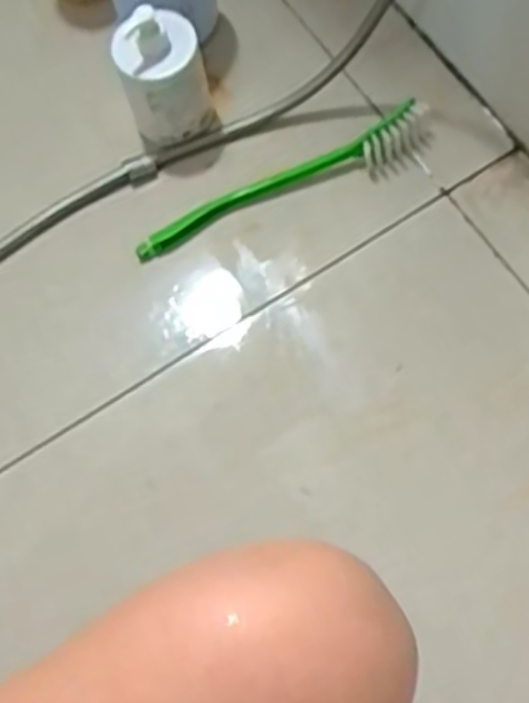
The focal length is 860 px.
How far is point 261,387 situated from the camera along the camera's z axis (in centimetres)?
84.5

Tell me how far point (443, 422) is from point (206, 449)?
0.228 meters

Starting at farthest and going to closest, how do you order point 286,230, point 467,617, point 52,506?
1. point 286,230
2. point 52,506
3. point 467,617

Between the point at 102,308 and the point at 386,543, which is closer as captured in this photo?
the point at 386,543

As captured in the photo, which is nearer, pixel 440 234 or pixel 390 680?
pixel 390 680

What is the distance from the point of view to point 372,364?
84.0cm

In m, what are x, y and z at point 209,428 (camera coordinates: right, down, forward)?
(-0.053, 0.076, 0.837)

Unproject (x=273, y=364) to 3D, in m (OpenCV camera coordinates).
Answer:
(0.009, 0.014, 0.853)

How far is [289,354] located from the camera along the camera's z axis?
857 mm

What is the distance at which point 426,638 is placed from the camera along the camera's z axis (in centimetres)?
73.7

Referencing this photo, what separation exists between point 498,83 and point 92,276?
1.584 ft

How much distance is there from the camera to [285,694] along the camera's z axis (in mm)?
282

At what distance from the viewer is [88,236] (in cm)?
92.9

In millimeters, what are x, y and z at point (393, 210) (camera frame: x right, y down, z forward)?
(136, -147, 908)

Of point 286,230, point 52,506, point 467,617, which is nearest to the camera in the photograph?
point 467,617

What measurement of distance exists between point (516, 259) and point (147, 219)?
1.264ft

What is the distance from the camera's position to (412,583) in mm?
750

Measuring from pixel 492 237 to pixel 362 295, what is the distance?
5.92 inches

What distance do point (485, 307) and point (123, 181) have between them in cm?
40.0

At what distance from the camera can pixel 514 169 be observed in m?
0.923

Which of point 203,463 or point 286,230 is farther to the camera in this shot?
point 286,230

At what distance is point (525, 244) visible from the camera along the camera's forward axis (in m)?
0.880

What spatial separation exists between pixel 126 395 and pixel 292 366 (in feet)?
0.547
